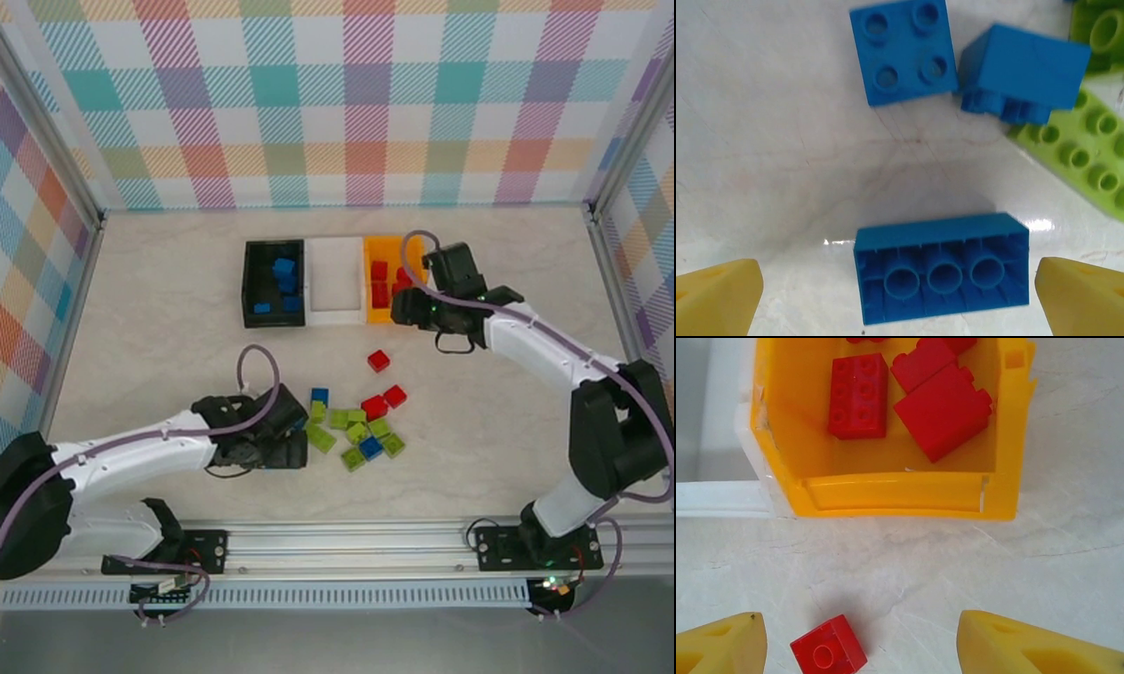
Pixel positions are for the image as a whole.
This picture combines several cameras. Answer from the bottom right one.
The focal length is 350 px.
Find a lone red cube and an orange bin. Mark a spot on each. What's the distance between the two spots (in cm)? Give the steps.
Lone red cube: at (829, 653), depth ≈ 19.9 cm
Orange bin: at (886, 501), depth ≈ 18.5 cm
Offset across the image ≈ 9.3 cm
Depth offset = 19.9 − 18.5 = 1.4 cm
Straight-line distance = √(offset across the image² + depth offset²) = √(9.3² + 1.4²) = 9.4 cm
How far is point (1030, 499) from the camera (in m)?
0.191
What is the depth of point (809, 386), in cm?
20.3
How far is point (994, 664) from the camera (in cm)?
7.0
